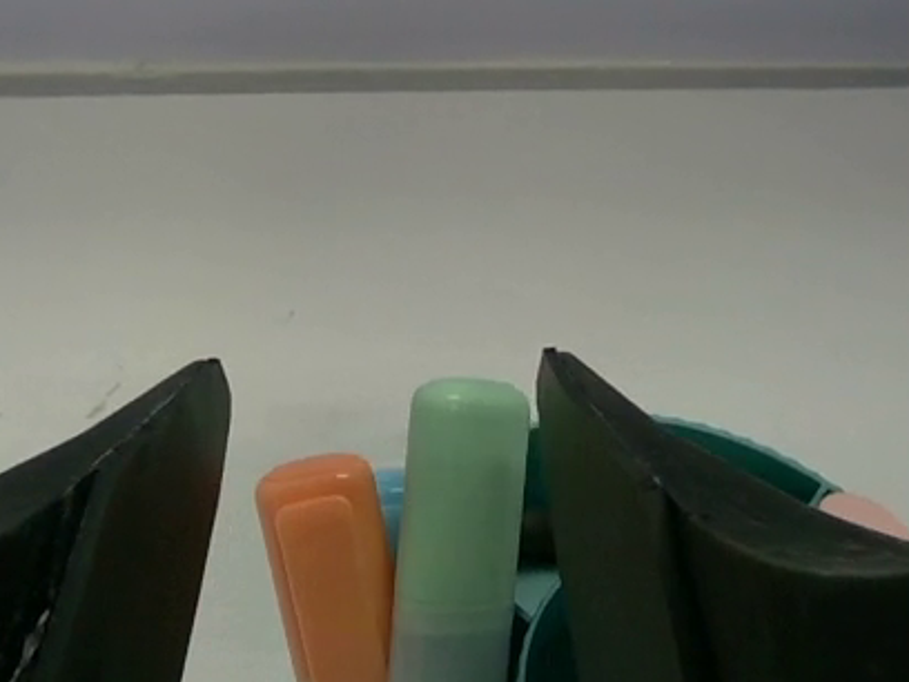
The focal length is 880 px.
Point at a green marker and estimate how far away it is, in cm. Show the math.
Pixel: (457, 571)
Edges: (396, 582), (513, 593)
Size in pixels = √((513 - 396)² + (593 - 582)²) = 118 px
True size ≈ 2.2 cm
Depth = focal length × true size / size in pixels = 880 × 2.2 / 118 = 16.4 cm
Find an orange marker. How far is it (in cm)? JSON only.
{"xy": [341, 593], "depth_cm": 16.6}
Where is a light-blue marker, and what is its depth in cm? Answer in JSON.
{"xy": [391, 495], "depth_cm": 17.6}
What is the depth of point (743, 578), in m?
0.061
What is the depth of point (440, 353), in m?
0.349
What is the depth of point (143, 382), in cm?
34.0
